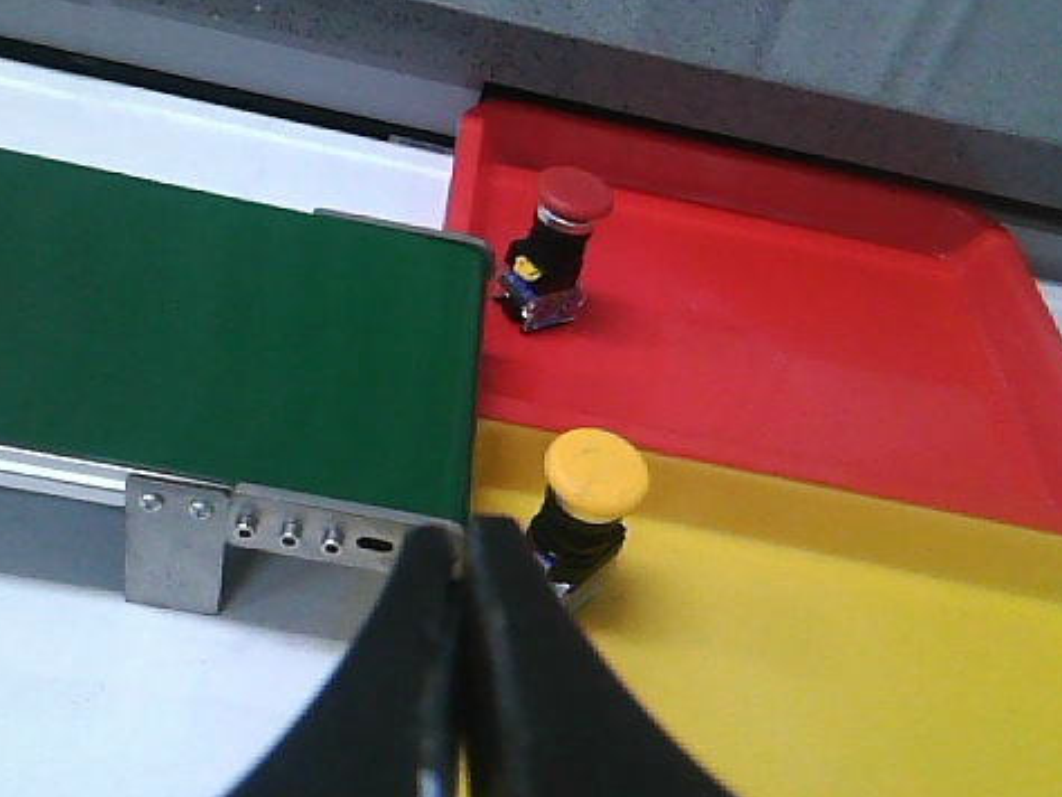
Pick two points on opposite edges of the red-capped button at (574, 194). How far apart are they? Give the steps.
Physical size: about 3.6 cm
Edge pixels: (537, 182), (612, 207)
Apparent size = sqrt((612 - 537)^2 + (207 - 182)^2) = 79 px
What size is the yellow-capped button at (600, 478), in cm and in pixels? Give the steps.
Physical size: about 3.6 cm
Edge pixels: (570, 431), (624, 516)
Apparent size = sqrt((624 - 570)^2 + (516 - 431)^2) = 101 px
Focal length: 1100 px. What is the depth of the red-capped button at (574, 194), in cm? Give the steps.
Depth = focal length * physical size / apparent size = 1100 * 3.6 / 79 = 50.1 cm
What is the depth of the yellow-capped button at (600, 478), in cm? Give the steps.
Depth = focal length * physical size / apparent size = 1100 * 3.6 / 101 = 39.2 cm
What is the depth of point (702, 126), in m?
0.613
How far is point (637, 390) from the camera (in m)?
0.524
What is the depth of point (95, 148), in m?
0.589
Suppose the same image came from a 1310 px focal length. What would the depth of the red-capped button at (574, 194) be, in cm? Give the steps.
Depth = focal length * physical size / apparent size = 1310 * 3.6 / 79 = 59.7 cm
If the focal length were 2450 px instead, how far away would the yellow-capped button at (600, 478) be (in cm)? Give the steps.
Depth = focal length * physical size / apparent size = 2450 * 3.6 / 101 = 87.3 cm
